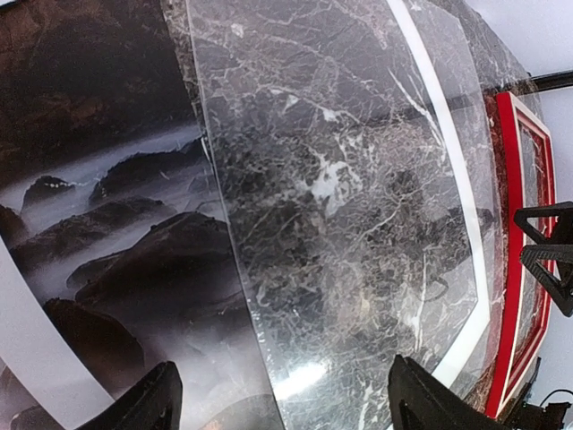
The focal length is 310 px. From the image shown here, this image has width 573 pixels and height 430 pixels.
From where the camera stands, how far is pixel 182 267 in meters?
0.11

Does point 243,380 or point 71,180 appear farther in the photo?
point 243,380

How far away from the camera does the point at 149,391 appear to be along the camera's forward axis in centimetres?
7.1

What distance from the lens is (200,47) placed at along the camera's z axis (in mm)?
111

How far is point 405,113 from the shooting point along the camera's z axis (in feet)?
0.59

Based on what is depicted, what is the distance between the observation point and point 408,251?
0.18 metres

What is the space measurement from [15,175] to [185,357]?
9.0 centimetres

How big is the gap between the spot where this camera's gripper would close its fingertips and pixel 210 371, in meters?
0.04

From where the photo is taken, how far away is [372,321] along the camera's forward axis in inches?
6.44

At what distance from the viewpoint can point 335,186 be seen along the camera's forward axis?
0.485ft

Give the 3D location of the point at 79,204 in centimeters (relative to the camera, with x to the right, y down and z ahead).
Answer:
(-6.5, -0.4, 8.6)

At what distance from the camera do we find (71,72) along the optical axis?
0.08 meters

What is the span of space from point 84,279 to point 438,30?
31.2cm

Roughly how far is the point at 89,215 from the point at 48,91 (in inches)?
1.81

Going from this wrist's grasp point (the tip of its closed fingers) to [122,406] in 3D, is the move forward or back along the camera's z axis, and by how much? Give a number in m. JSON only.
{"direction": "back", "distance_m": 0.031}

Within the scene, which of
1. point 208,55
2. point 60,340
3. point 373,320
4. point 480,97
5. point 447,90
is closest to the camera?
point 60,340

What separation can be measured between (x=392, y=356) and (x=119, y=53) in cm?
21.7

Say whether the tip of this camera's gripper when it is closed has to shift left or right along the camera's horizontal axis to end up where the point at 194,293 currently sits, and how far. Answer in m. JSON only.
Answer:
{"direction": "left", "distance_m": 0.033}

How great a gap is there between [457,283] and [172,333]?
219 millimetres

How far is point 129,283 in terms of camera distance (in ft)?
0.31

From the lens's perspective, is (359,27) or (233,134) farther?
(359,27)

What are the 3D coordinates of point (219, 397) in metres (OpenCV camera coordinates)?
(-0.025, 0.076, 0.112)

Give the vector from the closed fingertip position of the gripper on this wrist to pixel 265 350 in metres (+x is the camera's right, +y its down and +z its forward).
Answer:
(-0.008, 0.005, 0.035)

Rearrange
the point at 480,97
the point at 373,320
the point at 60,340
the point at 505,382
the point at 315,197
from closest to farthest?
the point at 60,340 < the point at 315,197 < the point at 373,320 < the point at 480,97 < the point at 505,382

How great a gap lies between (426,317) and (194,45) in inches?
8.57

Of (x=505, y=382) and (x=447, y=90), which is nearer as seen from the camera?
(x=447, y=90)

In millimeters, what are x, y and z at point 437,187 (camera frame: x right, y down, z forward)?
(113, -20, 200)
